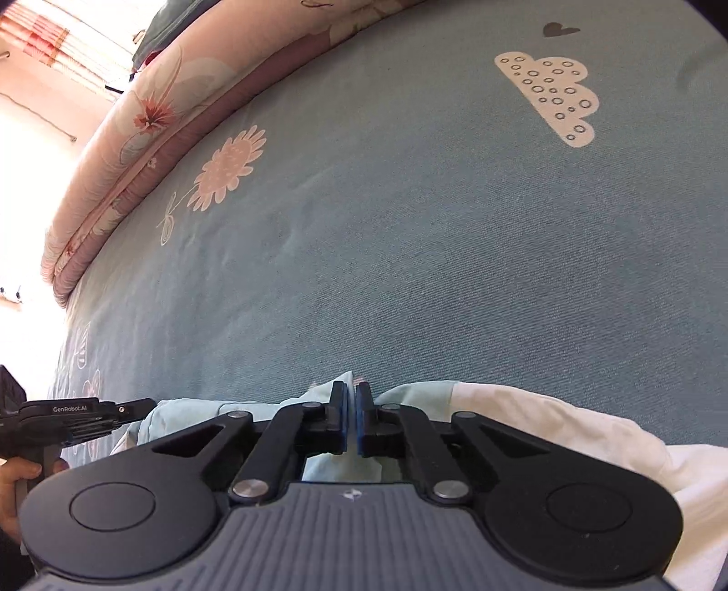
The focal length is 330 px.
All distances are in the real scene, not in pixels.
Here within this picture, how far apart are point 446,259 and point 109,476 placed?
18.6 cm

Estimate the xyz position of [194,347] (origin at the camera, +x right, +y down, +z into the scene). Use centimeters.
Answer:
(-15.2, 3.3, 30.5)

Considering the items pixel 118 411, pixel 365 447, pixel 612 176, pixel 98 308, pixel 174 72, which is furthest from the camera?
pixel 98 308

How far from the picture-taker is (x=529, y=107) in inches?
7.39

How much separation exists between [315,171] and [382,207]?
0.327ft

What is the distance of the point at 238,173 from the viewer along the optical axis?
0.383m

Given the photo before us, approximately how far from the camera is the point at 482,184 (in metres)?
0.192

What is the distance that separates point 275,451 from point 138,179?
2.491ft

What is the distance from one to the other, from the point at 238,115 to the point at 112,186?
1.215 feet

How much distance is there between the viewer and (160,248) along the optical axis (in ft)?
1.450

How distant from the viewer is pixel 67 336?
0.738 metres

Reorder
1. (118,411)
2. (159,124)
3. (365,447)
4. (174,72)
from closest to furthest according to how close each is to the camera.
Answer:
(365,447)
(118,411)
(174,72)
(159,124)

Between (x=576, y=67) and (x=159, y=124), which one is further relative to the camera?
(x=159, y=124)

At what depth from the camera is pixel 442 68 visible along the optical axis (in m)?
0.251

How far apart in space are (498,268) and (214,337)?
243mm

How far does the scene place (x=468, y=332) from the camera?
0.555 ft

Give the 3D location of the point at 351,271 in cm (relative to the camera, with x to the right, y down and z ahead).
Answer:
(0.0, -2.8, 22.8)

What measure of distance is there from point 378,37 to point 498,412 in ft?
1.525

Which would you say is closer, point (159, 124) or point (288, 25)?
point (288, 25)

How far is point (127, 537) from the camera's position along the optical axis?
0.036 m

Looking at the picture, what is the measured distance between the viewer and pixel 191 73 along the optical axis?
378mm

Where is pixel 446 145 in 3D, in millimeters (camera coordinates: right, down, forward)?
(69, -121, 218)

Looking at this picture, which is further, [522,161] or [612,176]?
[522,161]
